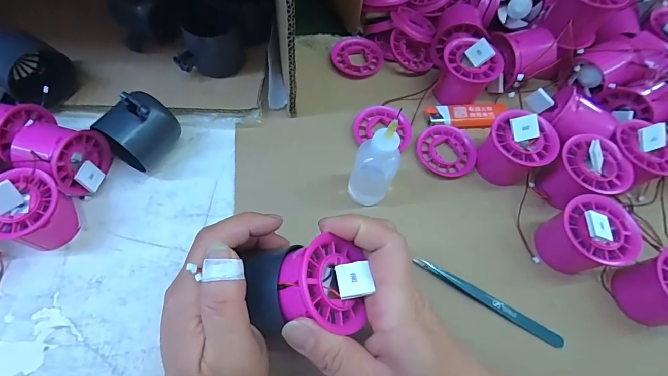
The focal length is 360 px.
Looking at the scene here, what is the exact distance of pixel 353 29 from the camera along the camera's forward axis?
424mm

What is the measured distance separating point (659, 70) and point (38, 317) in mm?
598

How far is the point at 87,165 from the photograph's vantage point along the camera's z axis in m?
0.297

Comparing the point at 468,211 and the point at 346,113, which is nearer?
the point at 468,211

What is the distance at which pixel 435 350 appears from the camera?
0.619 feet

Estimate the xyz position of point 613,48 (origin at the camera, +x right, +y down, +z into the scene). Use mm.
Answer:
(276, -138, 368)

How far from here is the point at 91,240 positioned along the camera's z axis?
298mm

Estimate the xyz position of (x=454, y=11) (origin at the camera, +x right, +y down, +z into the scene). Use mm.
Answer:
(128, -189, 389)

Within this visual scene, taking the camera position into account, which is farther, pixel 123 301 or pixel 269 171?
pixel 269 171

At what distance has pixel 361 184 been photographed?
312 mm

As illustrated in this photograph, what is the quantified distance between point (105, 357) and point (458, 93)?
0.383 metres

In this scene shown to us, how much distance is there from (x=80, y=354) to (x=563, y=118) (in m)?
0.441

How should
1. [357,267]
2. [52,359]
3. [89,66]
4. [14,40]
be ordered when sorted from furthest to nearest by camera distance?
[89,66], [14,40], [52,359], [357,267]

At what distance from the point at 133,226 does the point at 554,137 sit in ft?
1.224

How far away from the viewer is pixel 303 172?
0.355 metres

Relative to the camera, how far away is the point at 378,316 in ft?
0.638

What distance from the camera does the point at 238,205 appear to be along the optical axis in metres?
0.321

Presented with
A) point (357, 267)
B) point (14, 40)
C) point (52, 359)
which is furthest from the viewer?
point (14, 40)

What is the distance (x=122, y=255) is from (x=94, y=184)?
0.217ft

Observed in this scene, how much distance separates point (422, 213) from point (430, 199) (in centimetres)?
1.7

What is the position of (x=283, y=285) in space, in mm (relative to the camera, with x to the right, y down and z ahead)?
(-29, 56, 204)

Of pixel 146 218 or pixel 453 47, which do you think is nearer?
pixel 146 218

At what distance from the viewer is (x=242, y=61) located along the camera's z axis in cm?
37.7
